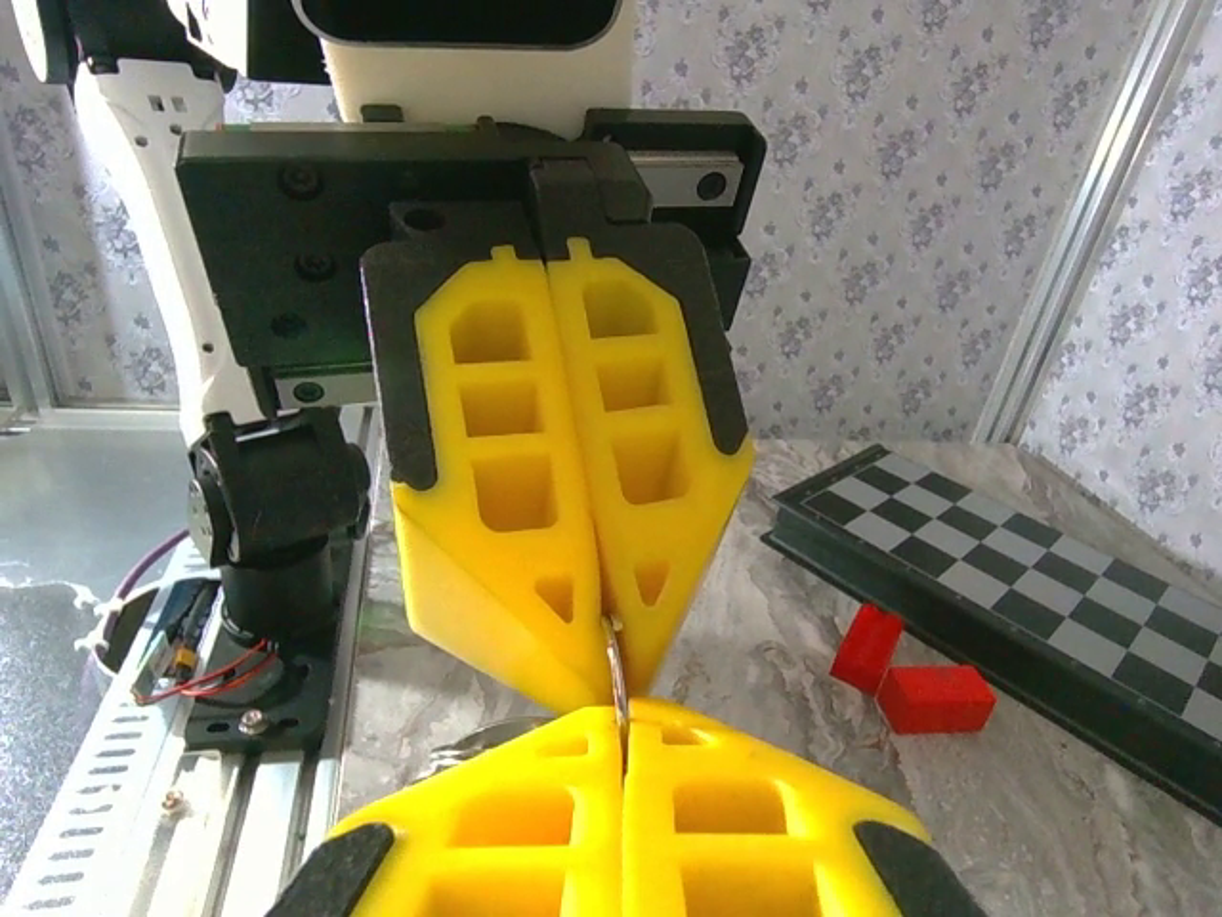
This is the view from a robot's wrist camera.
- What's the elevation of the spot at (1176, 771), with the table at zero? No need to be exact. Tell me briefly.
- Its height is 17 mm.
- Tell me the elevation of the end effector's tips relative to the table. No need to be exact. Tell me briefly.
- The tips are 272 mm up.
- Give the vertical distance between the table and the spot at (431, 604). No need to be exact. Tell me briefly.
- It's 278 mm up.
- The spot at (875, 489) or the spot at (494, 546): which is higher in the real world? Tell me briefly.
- The spot at (494, 546) is higher.
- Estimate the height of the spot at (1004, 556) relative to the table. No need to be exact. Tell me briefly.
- It's 42 mm up.
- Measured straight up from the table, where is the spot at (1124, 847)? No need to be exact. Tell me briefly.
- It's 0 mm up.
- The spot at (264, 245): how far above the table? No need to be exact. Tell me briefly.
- It's 313 mm up.
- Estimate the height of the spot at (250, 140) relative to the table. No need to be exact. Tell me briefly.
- It's 328 mm up.
